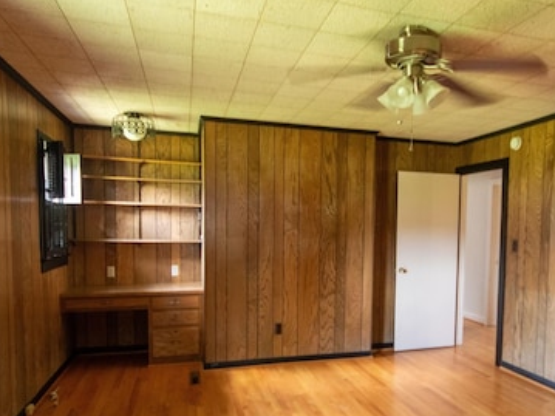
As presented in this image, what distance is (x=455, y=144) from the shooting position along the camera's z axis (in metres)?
4.71

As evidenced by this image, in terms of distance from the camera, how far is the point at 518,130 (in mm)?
3813

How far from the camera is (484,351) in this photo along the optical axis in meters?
4.36

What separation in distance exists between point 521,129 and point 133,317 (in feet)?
14.7

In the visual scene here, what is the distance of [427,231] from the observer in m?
4.49

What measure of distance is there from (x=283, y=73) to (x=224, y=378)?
267 centimetres

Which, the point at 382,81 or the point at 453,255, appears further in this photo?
the point at 453,255

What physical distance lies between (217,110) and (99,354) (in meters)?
2.86

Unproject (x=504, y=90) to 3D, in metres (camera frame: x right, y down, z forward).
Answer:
(1.65, -0.85, 2.84)

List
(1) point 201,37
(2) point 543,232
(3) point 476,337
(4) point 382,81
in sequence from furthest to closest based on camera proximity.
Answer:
(3) point 476,337 > (2) point 543,232 > (4) point 382,81 > (1) point 201,37

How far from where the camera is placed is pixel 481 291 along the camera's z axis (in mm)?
5908

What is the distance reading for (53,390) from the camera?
3.56 meters

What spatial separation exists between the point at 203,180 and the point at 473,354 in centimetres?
348

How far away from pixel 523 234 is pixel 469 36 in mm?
2444

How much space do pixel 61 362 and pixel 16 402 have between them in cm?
114

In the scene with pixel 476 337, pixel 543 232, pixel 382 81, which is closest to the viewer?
pixel 382 81

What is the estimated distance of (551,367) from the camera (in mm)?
3263

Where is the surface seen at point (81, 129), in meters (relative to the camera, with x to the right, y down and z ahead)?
(-2.00, -0.80, 4.64)

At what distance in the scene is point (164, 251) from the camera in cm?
474

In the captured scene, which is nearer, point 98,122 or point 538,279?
point 538,279

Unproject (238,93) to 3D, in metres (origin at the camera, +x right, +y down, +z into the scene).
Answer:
(-0.27, -0.87, 3.29)

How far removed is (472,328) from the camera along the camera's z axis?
545 cm

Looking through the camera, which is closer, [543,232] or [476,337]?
[543,232]
